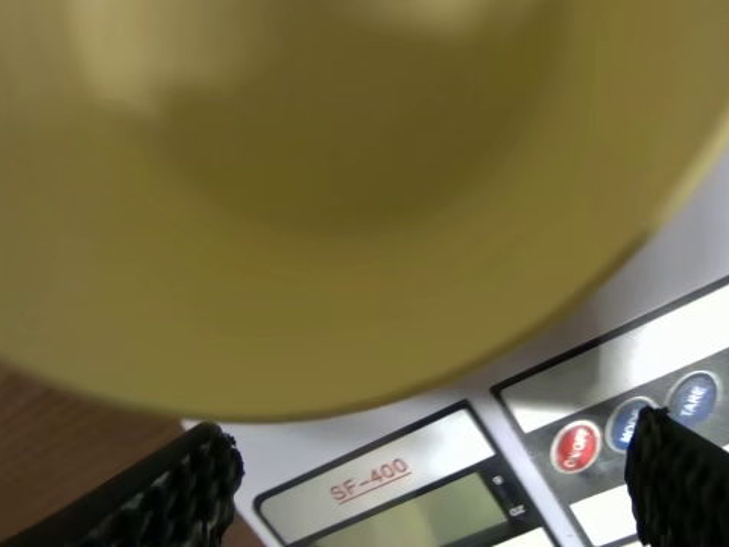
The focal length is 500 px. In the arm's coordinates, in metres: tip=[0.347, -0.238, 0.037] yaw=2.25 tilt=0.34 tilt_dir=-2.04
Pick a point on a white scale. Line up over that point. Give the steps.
White scale: pixel (480, 464)
Spot straight below the gripper: (442, 402)
Gap right in the picture: about 0.010 m
Gap up in the picture: about -0.017 m
Picture right, in the arm's axes = (cos(yaw), sin(yaw)) = (cos(2.25), sin(2.25)) = (-0.628, 0.778)
Picture up, in the arm's axes = (-sin(yaw), cos(yaw)) = (-0.778, -0.628)
Move = gap right * picture right + gap up * picture up = 0.010 * (-0.628, 0.778) + (-0.017) * (-0.778, -0.628) = (0.007, 0.018) m
Goal = tip + move = (0.347, -0.238) + (0.007, 0.018) = (0.354, -0.220) m
Distance to move = sqrt(0.007^2 + 0.018^2) = 0.019 m
Lined up before moving (within 0.02 m)? 0.019 < 0.02, so yes
